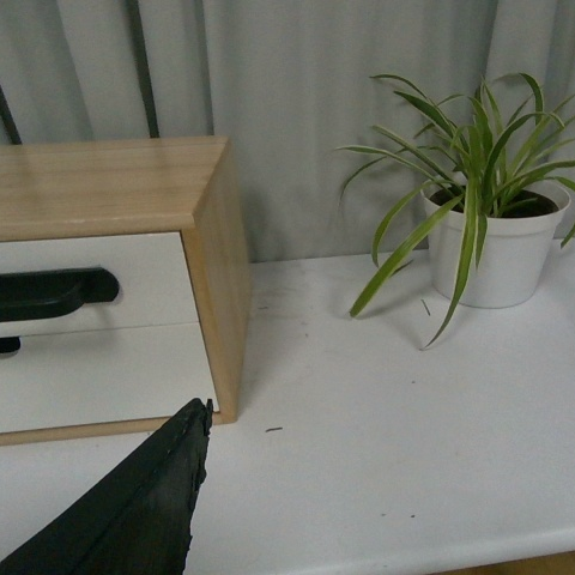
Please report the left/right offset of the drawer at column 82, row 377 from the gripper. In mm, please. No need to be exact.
Something like 238 millimetres to the left.
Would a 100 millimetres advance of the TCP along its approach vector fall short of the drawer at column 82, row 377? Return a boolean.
True
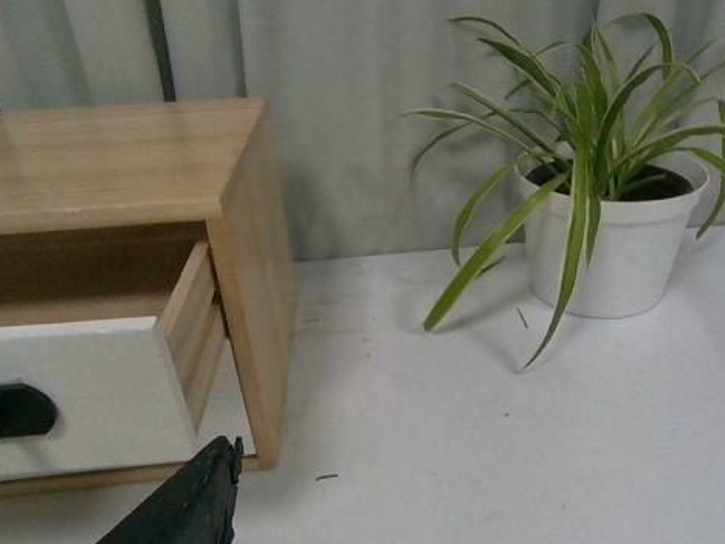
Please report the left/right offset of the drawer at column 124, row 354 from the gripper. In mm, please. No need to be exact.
Something like 135 millimetres to the left.
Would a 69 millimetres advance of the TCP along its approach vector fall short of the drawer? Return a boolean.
True
